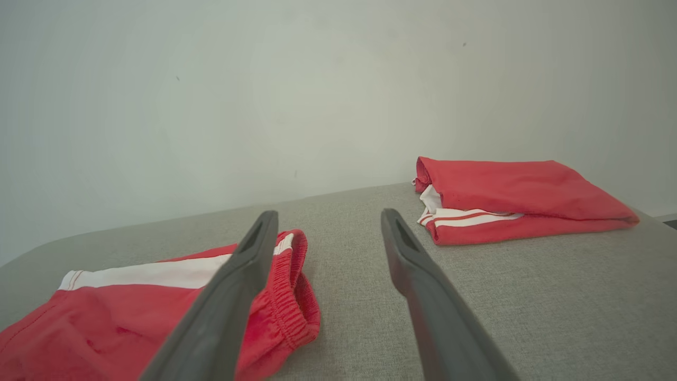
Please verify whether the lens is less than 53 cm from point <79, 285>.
yep
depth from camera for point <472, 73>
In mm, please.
About 520 mm.
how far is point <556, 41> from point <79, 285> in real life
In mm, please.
Best guess: 870 mm.
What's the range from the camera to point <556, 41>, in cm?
The depth is 48.8 cm.
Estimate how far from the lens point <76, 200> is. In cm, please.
Somewhere near 65.0 cm.
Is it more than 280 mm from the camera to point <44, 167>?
yep
